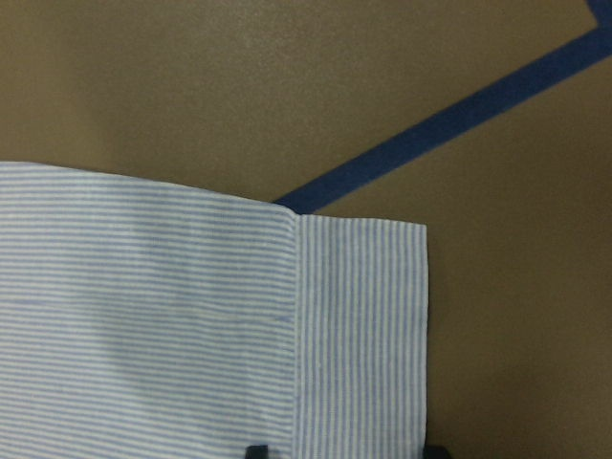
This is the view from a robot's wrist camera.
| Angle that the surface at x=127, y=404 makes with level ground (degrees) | 5 deg |
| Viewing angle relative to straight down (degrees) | 9 deg |
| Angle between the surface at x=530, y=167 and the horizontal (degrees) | 0 deg |
